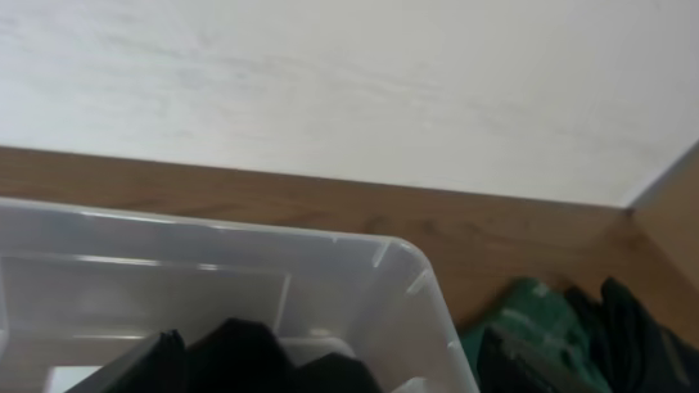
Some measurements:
Someone directly in front of the camera, looking back at it, wants to face the container at (50,281). Should they turn right or left?
right

In standard image coordinates, is the x value of the container at (50,281) greater than half the image width?
no

